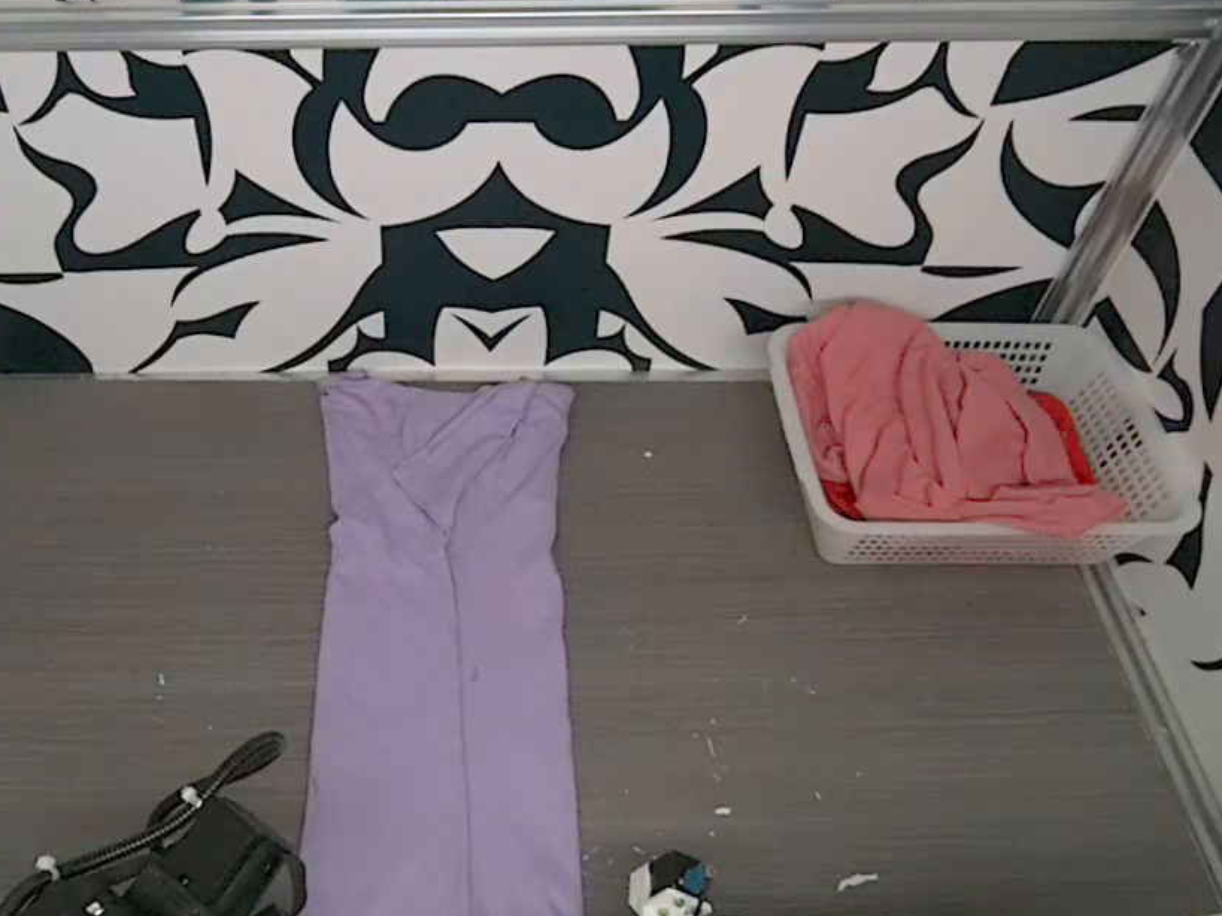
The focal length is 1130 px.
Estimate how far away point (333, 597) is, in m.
1.047
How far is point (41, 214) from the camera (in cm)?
111.5
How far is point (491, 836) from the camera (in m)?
0.902
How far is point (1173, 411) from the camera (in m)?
1.043
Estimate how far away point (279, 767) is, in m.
0.753
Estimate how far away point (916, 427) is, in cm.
108.7
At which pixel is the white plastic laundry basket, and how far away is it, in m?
(1130, 452), 1.077 m
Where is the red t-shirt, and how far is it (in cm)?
(1079, 458), 109.1 cm
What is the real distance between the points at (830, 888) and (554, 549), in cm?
37.7
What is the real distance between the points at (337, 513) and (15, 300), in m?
0.437
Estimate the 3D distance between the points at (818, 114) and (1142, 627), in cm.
58.5
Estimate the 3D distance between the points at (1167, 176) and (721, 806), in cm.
71.7
